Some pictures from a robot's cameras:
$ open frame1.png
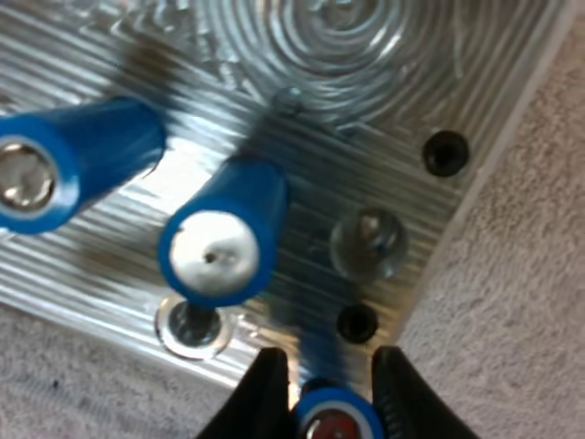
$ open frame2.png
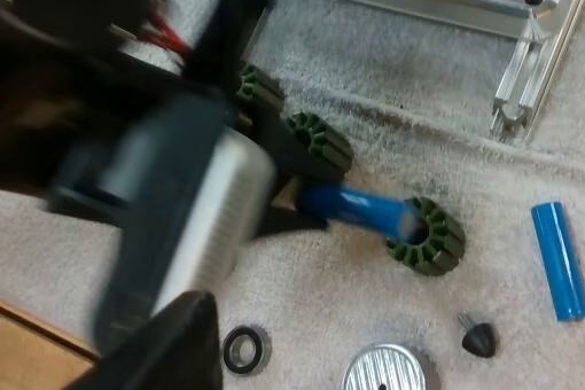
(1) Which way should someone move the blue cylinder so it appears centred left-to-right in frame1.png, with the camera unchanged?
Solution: Right
